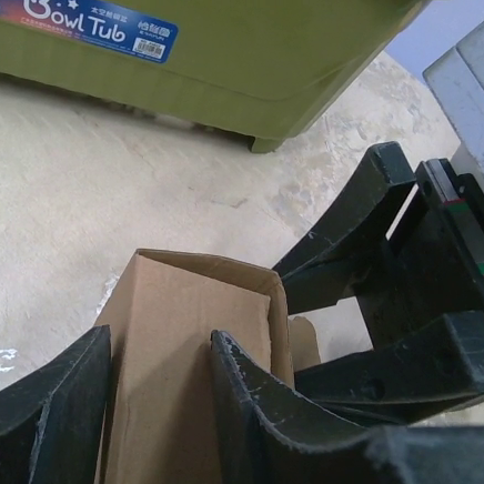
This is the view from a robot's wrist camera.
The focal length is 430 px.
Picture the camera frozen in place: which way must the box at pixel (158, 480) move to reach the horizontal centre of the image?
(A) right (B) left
(A)
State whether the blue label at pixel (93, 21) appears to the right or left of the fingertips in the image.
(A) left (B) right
(A)
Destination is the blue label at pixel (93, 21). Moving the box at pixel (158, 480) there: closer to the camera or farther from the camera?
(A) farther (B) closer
(A)
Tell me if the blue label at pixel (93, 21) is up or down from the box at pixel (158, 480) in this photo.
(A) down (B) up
(B)
